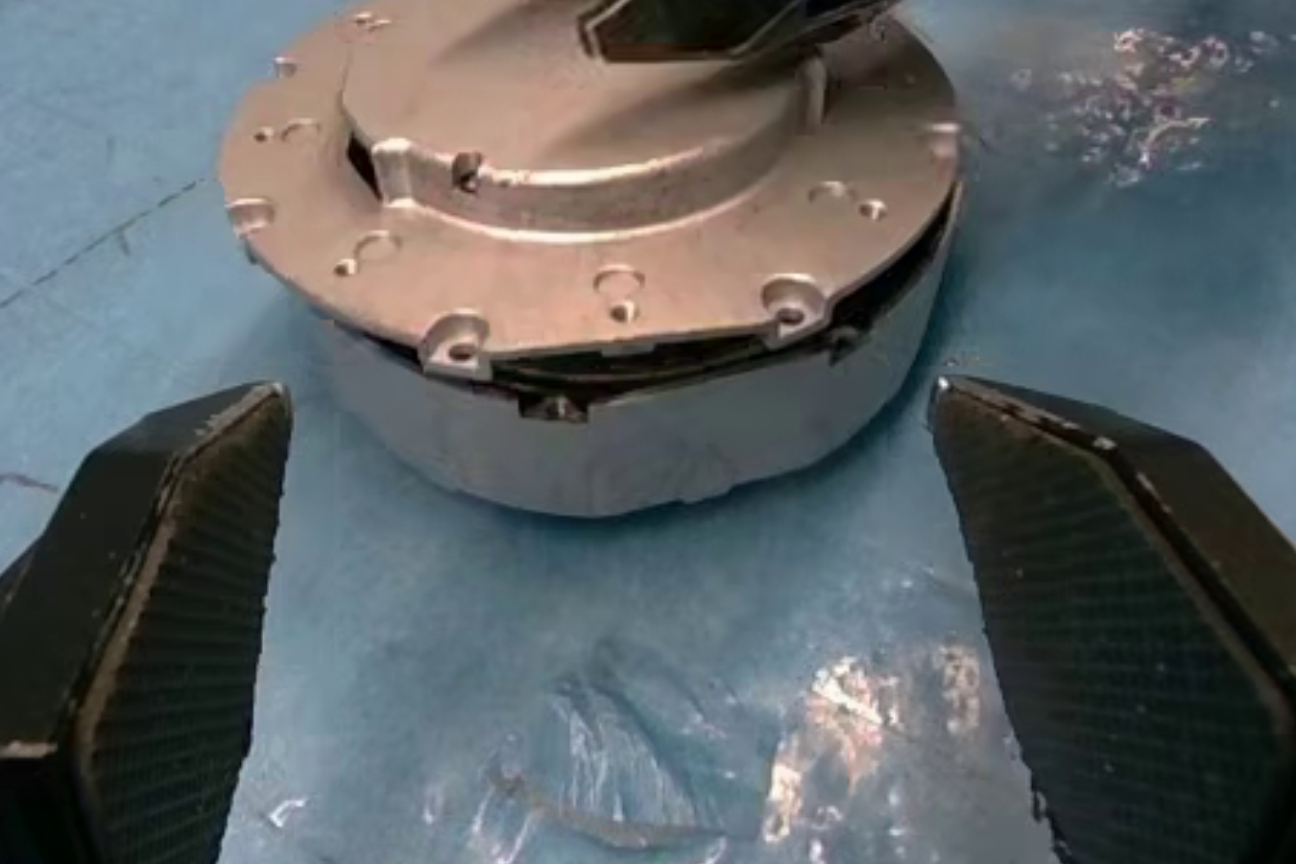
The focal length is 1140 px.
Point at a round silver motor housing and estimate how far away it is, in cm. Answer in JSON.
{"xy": [612, 289], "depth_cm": 12.8}
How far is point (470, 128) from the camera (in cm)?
13.6
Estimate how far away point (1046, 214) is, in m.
0.183
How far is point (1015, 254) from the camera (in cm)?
17.9
